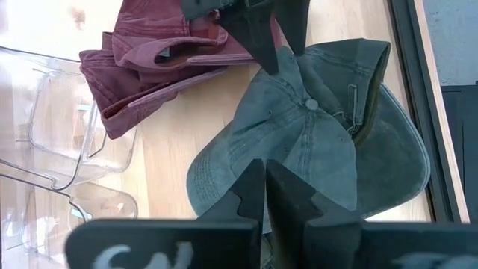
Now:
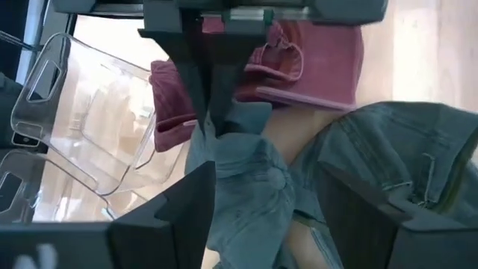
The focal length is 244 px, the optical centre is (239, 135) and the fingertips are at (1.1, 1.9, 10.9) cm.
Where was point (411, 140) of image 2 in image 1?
[340, 75]
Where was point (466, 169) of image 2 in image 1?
[379, 91]
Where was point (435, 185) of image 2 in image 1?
[358, 110]
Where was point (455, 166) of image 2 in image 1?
[372, 90]
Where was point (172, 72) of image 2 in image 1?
[103, 59]
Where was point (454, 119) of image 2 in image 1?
[368, 49]
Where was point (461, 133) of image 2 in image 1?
[372, 60]
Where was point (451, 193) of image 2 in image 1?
[371, 114]
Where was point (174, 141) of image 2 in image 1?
[125, 125]
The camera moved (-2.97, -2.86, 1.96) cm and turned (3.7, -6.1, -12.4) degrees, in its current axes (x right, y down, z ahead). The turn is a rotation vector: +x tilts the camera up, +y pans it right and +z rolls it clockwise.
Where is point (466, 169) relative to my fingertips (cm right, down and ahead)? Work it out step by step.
Same point in image 1: (379, 91)
Lens distortion: small
Corrected for the turn = (379, 91) rotated by (-3.7, 6.1, 12.4) degrees = (420, 140)
Disparity in x = 420 - 466 = -46 px
Pixels from centre = 420 - 239 = 181 px
Depth = (focal length × move right - pixels from centre × move ahead) / disparity = (244 × (-2.97) - 181 × 1.96) / (-46) = (-724.68 - 354.76) / (-46) = -1079.44 / (-46) = 23.5 cm
Right of the camera ≈ 22.2 cm
Down from the camera ≈ 3.3 cm
From the fingertips = (right, down, depth) - fingertips = (22.2, 3.3, 23.5) - (1.1, 1.9, 10.9) = (21.1, 1.4, 12.6) cm
Between the fingers? no
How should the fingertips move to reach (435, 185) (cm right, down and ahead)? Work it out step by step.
Same point in image 1: (358, 110)
Lens distortion: small
Corrected for the turn = (358, 110) rotated by (-3.7, 6.1, 12.4) degrees = (393, 155)
Disparity in x = 393 - 435 = -42 px
Pixels from centre = 393 - 239 = 154 px
Depth = (focal length × move right - pixels from centre × move ahead) / disparity = (244 × (-2.97) - 154 × 1.96) / (-42) = (-724.68 - 301.84) / (-42) = -1026.52 / (-42) = 24.4 cm
Right of the camera ≈ 19.8 cm
Down from the camera ≈ 5.1 cm
From the fingertips = (right, down, depth) - fingertips = (19.8, 5.1, 24.4) - (1.1, 1.9, 10.9) = (18.7, 3.2, 13.5) cm
Between the fingers? no
